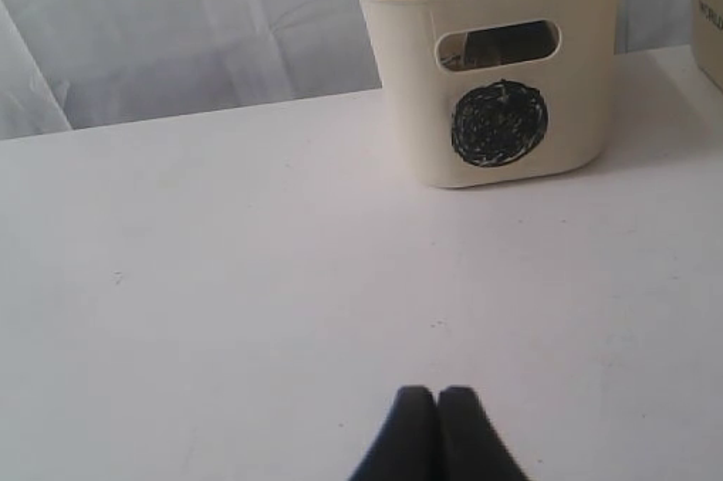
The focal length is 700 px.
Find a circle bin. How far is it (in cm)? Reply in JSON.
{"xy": [516, 108], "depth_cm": 46.6}
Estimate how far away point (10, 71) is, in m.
0.771
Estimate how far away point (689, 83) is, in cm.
61.2
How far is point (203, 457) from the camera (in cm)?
33.6
